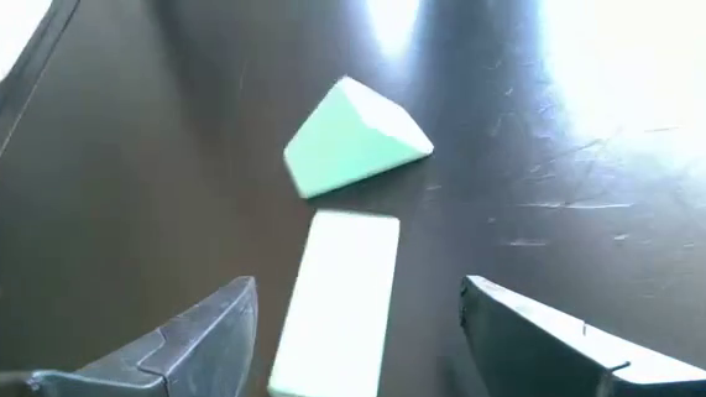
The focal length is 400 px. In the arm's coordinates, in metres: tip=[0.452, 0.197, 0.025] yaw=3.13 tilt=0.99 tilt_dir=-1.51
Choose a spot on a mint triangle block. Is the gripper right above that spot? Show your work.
Mint triangle block: pixel (354, 136)
Spot straight below the gripper: (365, 315)
Gap right in the image ≈ 0.000 m
Gap up in the image ≈ 0.070 m
Image right, in the arm's axes = (cos(yaw), sin(yaw)) = (cos(3.13), sin(3.13)) = (-1.000, 0.012)
Image up, in the arm's axes = (-sin(yaw), cos(yaw)) = (-0.012, -1.000)
Move = gap right × image right + gap up × image up = 0.000 × (-1.000, 0.012) + 0.070 × (-0.012, -1.000) = (-0.001, -0.070) m
New position = tip + move = (0.452, 0.197) + (-0.001, -0.070) = (0.451, 0.127) m
Length of the move = √((-0.001)² + (-0.070)²) = 0.070 m
Lined up (within 0.02 m)? 0.070 ≥ 0.02, so no
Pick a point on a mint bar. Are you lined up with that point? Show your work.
Mint bar: pixel (338, 308)
Spot straight below the gripper: (365, 315)
Gap right in the image ≈ -0.008 m
Gap up in the image ≈ 0.002 m
Image right, in the arm's axes = (cos(yaw), sin(yaw)) = (cos(3.13), sin(3.13)) = (-1.000, 0.012)
Image up, in the arm's axes = (-sin(yaw), cos(yaw)) = (-0.012, -1.000)
Move = gap right × image right + gap up × image up = -0.008 × (-1.000, 0.012) + 0.002 × (-0.012, -1.000) = (0.008, -0.002) m
New position = tip + move = (0.452, 0.197) + (0.008, -0.002) = (0.460, 0.195) m
Length of the move = √(0.008² + (-0.002)²) = 0.008 m
Lined up (within 0.02 m)? 0.008 < 0.02, so yes
